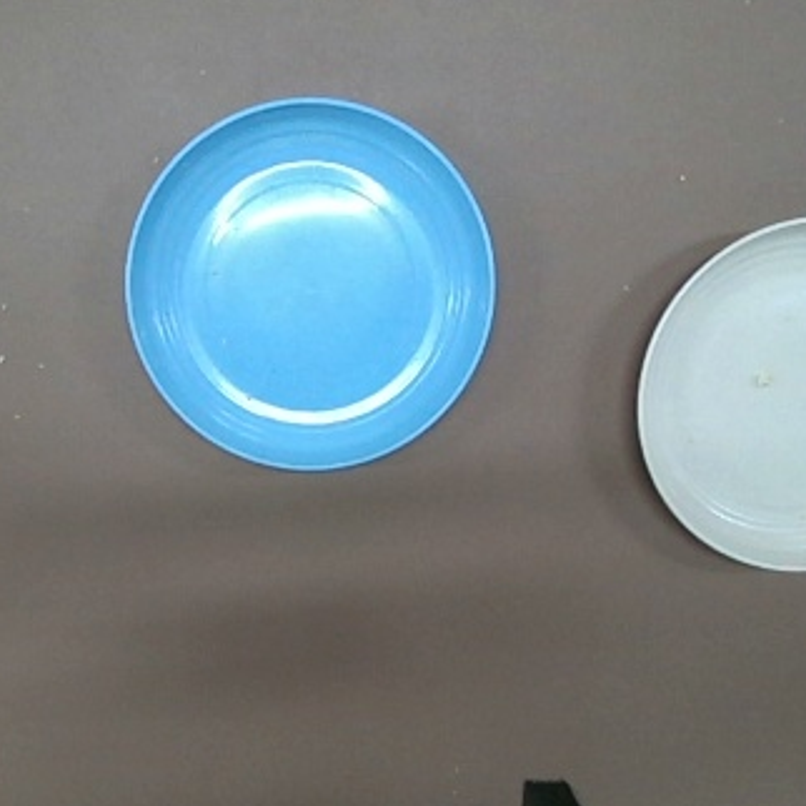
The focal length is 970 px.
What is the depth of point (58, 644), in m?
0.582
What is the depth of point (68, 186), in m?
0.539
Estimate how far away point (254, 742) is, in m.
0.592
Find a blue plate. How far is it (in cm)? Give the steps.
Position in the image: (311, 249)
Endpoints: (310, 101), (310, 469)
Size in pixels = 469 − 101 = 368 px
Actual size ≈ 19.9 cm
Distance from the camera = focal length × actual size ÷ size in pixels = 970 × 19.9 ÷ 368 = 52.5 cm
